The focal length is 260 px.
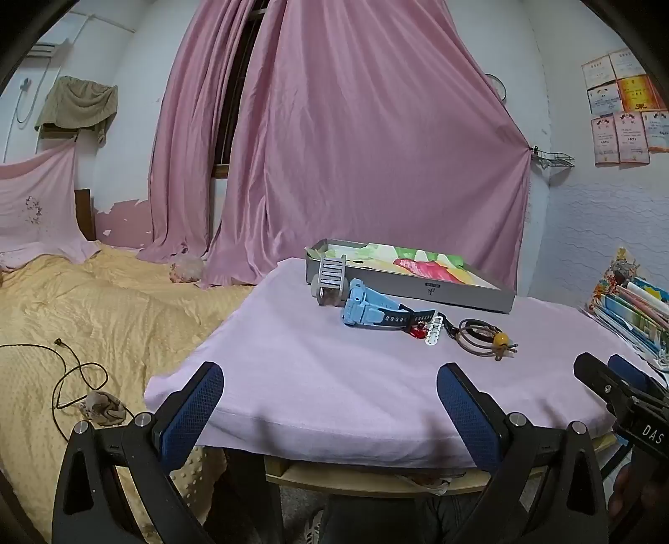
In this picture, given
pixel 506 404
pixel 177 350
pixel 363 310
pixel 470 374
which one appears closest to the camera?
pixel 506 404

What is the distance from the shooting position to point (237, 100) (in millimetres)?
1102

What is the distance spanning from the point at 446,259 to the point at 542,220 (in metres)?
1.220

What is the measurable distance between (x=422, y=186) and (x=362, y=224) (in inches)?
14.00

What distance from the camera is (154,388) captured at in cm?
15.4

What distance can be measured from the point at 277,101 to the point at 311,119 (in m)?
0.196

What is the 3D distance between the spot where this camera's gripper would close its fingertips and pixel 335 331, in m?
0.123

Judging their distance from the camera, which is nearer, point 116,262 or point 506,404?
point 506,404

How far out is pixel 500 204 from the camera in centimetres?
106.5

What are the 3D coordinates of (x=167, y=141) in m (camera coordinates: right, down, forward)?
(-1.060, -0.979, 1.213)

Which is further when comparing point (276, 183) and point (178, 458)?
point (276, 183)

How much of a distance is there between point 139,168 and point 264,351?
1.970 m

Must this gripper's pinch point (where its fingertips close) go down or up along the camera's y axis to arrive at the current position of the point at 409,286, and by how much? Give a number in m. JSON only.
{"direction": "up", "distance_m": 0.043}

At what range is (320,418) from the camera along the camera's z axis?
148 millimetres

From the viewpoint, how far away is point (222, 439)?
0.495 feet

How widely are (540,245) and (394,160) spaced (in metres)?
1.060

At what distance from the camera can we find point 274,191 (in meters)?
1.073

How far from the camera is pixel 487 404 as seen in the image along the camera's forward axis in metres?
0.070

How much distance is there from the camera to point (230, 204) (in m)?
1.131

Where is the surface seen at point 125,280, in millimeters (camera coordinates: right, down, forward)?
(-1076, -57, 1032)

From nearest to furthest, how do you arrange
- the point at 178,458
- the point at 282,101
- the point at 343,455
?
the point at 178,458 < the point at 343,455 < the point at 282,101

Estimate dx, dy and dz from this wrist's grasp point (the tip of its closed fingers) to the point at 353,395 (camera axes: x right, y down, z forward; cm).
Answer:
(1.6, 3.8, 3.9)

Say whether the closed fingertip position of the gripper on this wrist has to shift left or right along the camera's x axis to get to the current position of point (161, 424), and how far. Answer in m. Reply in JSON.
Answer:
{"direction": "left", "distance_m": 0.053}

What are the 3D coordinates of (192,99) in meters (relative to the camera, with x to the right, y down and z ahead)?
(-0.832, -1.158, 1.061)

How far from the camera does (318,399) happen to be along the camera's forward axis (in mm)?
163

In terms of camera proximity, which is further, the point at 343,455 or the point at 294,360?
the point at 294,360

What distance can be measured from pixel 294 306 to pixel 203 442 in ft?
0.592
